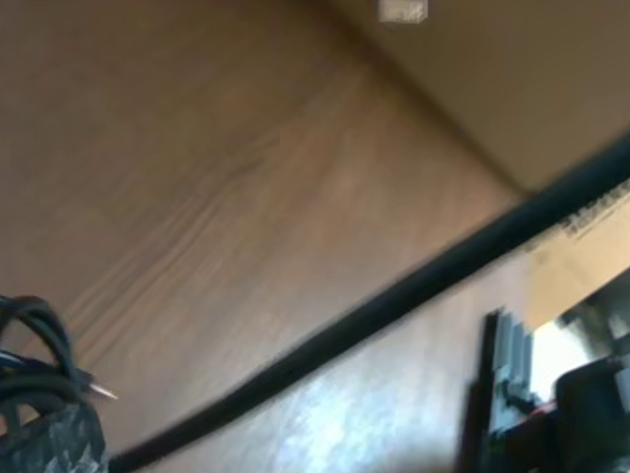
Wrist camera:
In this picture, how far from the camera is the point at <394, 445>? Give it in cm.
~49.3 centimeters
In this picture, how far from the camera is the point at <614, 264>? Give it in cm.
~201.2 centimeters
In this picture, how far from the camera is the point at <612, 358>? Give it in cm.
~45.4 centimeters
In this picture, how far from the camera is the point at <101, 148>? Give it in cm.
~48.2 centimeters
